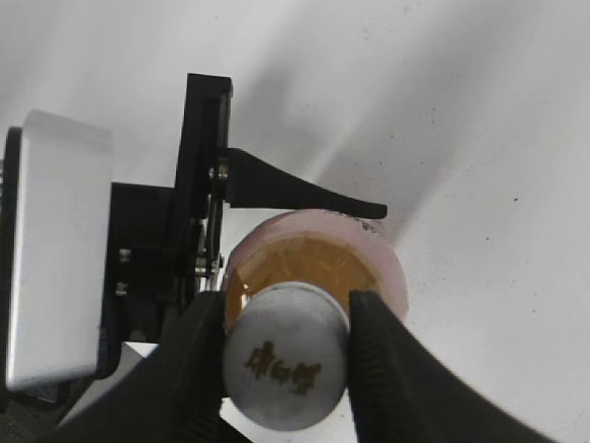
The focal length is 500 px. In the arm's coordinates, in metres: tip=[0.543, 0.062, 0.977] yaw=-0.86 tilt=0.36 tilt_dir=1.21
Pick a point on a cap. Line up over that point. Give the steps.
Cap: at (283, 369)
Spot straight below the gripper: (289, 329)
Error right in the image ≈ 0.000 m
Error up in the image ≈ -0.006 m
Image right, in the arm's axes = (cos(yaw), sin(yaw)) = (cos(-0.86), sin(-0.86)) = (0.652, -0.758)
Image up, in the arm's axes = (-sin(yaw), cos(yaw)) = (0.758, 0.652)
Move = error right × image right + error up × image up = 0.000 × (0.652, -0.758) + (-0.006) × (0.758, 0.652) = (-0.005, -0.004) m
Target = tip + move = (0.543, 0.062) + (-0.005, -0.004) = (0.538, 0.058) m
Length of the move = √((-0.005)² + (-0.004)²) = 0.006 m
Lined up before moving (within 0.02 m)? 0.006 < 0.02, so yes
